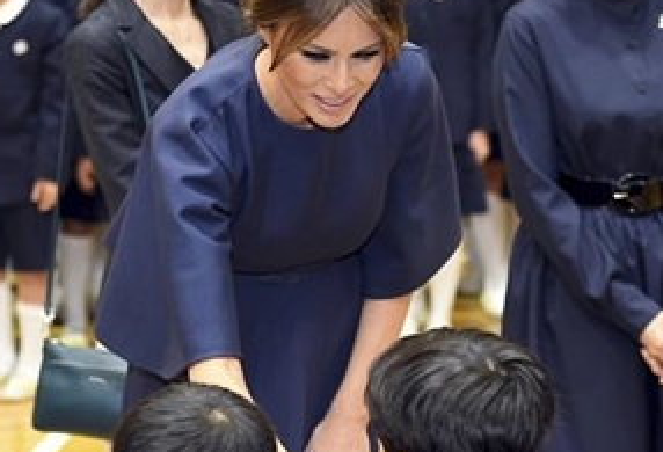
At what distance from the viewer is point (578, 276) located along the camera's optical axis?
4770mm

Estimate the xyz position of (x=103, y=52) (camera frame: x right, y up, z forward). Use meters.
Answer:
(-0.43, 0.33, 4.59)

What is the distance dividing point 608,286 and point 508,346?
146 cm

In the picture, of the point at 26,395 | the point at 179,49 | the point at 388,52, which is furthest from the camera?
the point at 26,395

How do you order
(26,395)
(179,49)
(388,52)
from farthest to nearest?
(26,395) → (179,49) → (388,52)

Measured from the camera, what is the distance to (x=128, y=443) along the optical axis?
3.13 m

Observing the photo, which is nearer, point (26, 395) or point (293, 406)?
point (293, 406)

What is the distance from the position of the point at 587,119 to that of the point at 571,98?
0.06 meters

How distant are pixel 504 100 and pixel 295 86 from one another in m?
1.25

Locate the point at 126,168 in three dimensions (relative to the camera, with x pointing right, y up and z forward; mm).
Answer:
(-389, 110, 4589)

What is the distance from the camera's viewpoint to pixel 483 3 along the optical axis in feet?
29.2

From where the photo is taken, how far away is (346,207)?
3.88 meters

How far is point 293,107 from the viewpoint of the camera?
12.5ft

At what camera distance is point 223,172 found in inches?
149

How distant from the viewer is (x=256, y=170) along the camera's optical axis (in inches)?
151

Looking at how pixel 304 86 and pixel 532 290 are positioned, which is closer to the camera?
pixel 304 86

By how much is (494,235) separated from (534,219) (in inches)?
174

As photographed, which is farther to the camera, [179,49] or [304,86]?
[179,49]

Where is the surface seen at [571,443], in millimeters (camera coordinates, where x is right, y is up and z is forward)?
(485, -441, 4839)

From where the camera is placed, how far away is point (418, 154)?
156 inches

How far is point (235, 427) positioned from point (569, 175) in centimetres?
190

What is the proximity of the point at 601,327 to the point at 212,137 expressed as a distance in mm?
1344

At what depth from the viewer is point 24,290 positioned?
8204 mm
